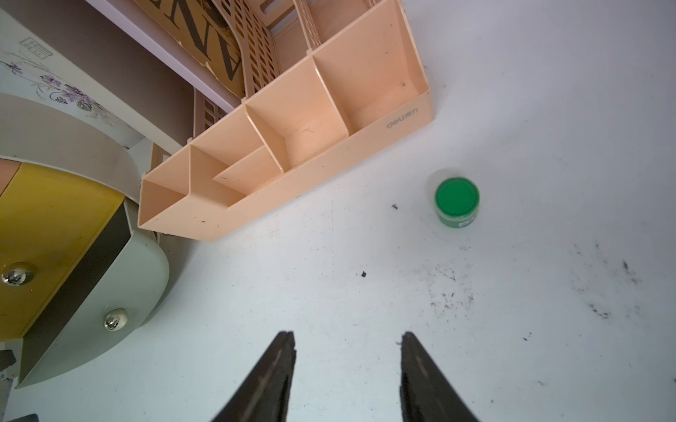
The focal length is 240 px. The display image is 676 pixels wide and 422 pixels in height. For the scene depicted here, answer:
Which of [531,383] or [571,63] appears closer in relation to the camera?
[531,383]

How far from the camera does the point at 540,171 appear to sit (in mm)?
196

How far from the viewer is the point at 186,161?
28.4 cm

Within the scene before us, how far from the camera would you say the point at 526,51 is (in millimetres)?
229

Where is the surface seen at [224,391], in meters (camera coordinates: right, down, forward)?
(-0.128, 0.189, 0.262)

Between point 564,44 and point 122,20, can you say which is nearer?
point 122,20

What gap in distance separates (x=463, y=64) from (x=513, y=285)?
21.1 cm

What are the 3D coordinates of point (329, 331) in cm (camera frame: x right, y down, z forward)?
(-1.0, 11.1, 23.3)

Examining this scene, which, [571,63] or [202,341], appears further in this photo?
[202,341]

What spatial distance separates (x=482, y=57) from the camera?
0.25 m

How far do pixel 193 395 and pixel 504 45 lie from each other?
1.633 feet

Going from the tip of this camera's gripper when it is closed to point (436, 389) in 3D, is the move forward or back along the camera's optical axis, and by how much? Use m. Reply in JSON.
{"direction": "back", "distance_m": 0.030}

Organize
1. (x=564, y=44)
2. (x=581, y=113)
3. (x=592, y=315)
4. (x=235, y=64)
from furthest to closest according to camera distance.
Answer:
(x=235, y=64) > (x=564, y=44) > (x=581, y=113) > (x=592, y=315)

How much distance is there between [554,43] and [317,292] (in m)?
0.32

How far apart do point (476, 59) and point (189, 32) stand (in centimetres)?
28.1

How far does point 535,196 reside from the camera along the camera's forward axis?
0.632ft

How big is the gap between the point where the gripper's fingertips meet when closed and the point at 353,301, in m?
0.14

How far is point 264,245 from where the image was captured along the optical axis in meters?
0.30

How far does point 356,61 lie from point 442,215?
16.1 centimetres

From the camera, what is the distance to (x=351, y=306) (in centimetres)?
23.0

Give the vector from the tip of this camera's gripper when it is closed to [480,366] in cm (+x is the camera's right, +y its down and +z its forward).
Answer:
(10.5, 5.9, 8.2)

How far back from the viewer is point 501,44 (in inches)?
9.50

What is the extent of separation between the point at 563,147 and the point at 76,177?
17.92 inches

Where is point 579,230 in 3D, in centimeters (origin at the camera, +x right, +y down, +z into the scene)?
(17.7, 1.5, 17.6)

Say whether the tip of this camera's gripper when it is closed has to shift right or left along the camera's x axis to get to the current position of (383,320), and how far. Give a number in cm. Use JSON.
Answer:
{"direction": "right", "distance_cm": 3.9}

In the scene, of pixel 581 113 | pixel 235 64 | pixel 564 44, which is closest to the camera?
pixel 581 113

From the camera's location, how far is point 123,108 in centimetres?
22.1
